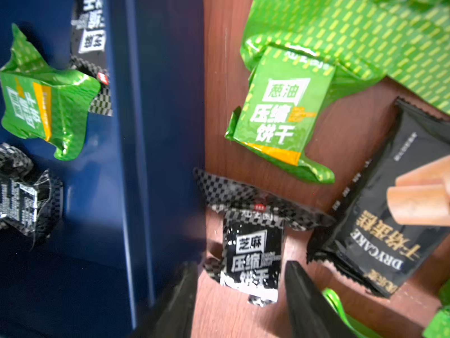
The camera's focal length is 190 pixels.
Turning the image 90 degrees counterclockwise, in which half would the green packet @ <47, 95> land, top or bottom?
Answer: Bottom
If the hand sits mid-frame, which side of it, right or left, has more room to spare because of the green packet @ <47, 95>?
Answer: Right
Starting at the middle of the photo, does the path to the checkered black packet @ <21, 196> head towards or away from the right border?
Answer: Away from
